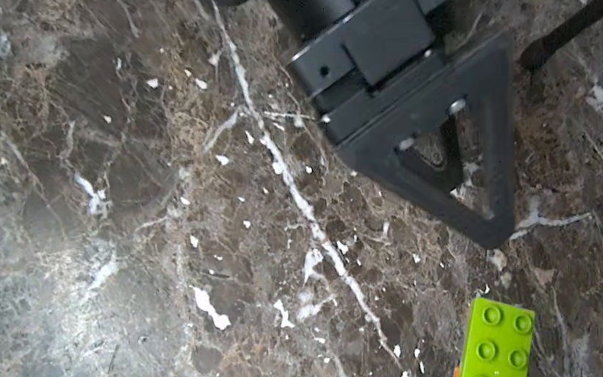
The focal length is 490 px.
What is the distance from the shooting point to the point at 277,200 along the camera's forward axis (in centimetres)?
34.8

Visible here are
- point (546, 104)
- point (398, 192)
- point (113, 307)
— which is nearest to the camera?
point (398, 192)

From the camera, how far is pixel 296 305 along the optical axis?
325 mm

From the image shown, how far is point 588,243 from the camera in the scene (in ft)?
1.06

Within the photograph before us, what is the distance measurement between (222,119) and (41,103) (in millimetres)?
112

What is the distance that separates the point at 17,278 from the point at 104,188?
0.224ft

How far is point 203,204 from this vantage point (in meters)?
0.35

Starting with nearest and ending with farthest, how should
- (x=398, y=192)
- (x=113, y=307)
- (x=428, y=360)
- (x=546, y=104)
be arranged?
(x=398, y=192), (x=428, y=360), (x=113, y=307), (x=546, y=104)

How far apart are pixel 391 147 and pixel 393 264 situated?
0.17 meters

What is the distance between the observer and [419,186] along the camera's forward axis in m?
0.18

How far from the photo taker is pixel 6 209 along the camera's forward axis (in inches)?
14.02

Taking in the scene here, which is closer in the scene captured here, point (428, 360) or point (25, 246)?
point (428, 360)

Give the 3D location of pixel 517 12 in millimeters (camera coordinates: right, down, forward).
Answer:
(178, -136, 386)

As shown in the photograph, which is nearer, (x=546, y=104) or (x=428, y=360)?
(x=428, y=360)

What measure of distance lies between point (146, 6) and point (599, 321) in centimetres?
38.8

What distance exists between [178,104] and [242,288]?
0.13m

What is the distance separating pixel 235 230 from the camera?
343 millimetres

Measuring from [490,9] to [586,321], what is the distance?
0.803 feet

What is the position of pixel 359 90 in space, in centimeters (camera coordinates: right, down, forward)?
(2.1, -3.0, 16.7)

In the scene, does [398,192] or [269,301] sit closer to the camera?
[398,192]

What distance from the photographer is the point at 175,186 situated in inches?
13.97

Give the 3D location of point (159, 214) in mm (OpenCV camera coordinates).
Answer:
(-87, 18, 350)

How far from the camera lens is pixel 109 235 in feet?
1.14
